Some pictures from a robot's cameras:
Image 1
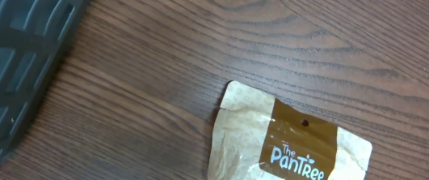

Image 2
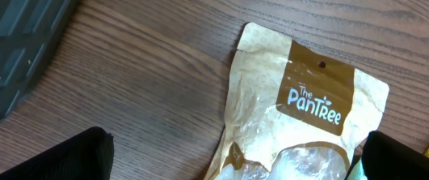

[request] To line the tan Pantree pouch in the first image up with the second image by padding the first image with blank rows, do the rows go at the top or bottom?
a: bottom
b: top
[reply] a
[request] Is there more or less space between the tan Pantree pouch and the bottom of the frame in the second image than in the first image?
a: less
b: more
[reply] b
